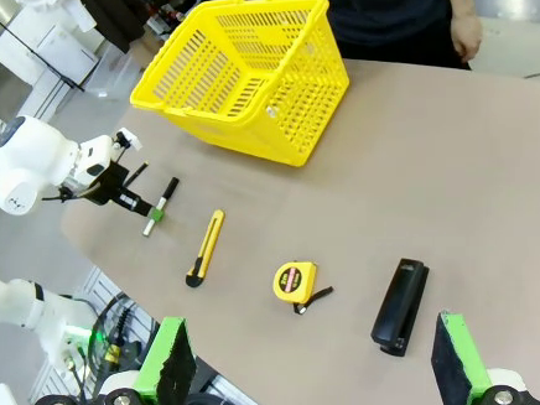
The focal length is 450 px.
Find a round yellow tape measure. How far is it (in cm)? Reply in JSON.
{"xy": [295, 279], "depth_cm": 63.7}
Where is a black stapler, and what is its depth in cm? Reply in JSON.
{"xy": [390, 332], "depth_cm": 50.0}
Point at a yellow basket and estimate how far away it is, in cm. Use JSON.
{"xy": [223, 58], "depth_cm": 91.2}
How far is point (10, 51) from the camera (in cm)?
331.0
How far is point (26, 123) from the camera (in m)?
0.645
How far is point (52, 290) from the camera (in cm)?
255.3
